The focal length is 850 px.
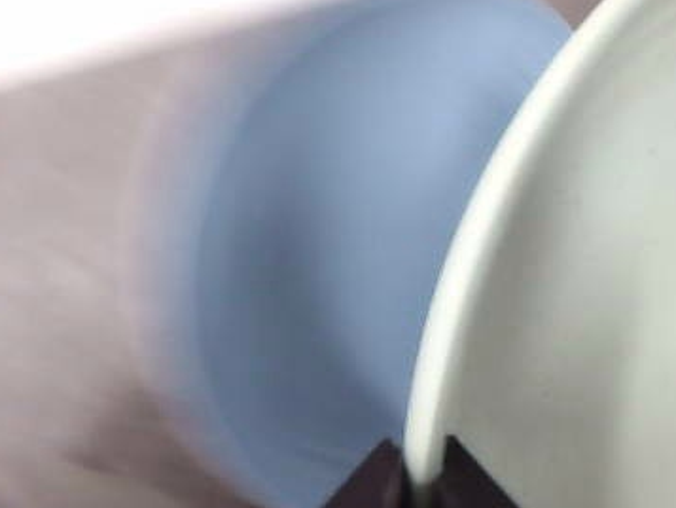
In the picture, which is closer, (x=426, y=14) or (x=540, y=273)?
(x=540, y=273)

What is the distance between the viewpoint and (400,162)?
1.043 ft

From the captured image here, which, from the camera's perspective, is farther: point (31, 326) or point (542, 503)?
point (31, 326)

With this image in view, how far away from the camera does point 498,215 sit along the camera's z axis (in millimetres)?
109

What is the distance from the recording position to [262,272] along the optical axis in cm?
29.8

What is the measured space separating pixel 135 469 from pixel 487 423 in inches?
16.31

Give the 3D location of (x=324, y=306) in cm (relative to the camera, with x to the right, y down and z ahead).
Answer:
(-0.5, 1.9, 31.5)

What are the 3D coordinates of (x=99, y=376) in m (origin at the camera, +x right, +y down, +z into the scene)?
(-0.154, 0.079, 0.573)

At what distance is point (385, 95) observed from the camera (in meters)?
0.307

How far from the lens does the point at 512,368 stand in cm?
13.5

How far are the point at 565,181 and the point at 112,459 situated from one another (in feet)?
1.464

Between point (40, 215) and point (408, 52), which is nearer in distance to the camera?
point (408, 52)

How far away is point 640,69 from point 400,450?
0.233ft

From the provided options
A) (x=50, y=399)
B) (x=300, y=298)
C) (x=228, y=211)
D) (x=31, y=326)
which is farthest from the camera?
(x=31, y=326)

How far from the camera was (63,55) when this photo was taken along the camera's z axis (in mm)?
779

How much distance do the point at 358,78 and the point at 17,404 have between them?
0.417 m

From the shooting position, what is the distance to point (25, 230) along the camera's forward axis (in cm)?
70.6

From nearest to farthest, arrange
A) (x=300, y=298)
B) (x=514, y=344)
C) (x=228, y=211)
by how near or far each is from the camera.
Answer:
(x=514, y=344) < (x=228, y=211) < (x=300, y=298)

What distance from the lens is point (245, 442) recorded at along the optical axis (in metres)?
0.297

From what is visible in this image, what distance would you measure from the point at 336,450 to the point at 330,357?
0.035 m

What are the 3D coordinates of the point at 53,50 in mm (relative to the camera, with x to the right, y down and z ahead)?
(-245, -177, 775)

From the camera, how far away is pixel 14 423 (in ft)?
1.973
